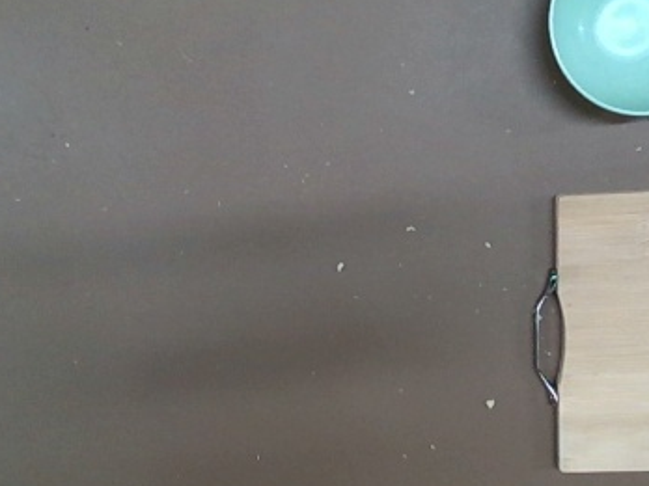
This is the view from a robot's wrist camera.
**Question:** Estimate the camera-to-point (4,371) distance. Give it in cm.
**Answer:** 67.3cm

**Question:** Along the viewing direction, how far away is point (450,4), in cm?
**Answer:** 55.0cm

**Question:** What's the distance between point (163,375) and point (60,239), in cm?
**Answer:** 14.5cm

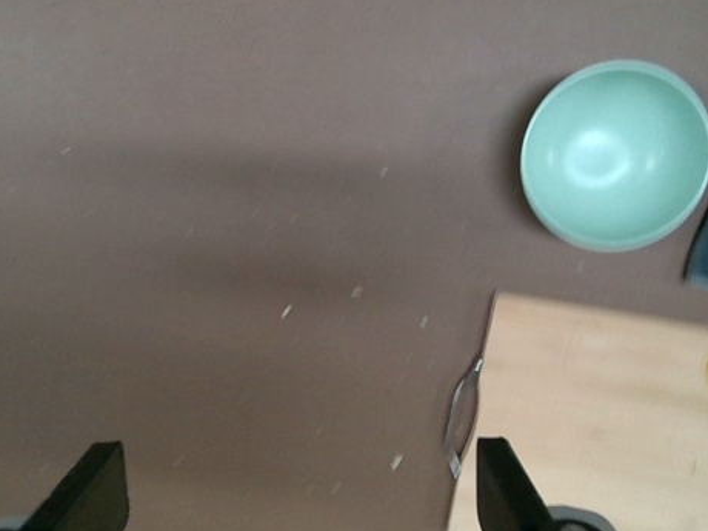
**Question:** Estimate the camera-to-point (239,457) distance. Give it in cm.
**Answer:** 57.7cm

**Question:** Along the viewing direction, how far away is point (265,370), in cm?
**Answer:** 55.3cm

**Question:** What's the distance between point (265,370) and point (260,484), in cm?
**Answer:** 11.7cm

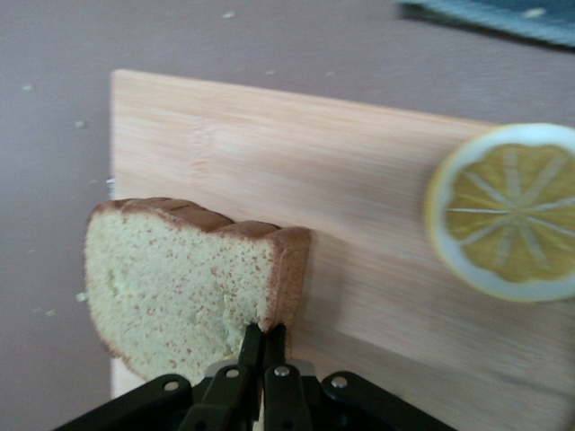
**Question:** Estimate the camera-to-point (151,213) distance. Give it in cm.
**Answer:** 16.7cm

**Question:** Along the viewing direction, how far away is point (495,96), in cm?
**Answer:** 12.1cm

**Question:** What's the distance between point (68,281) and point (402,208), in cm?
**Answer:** 27.1cm

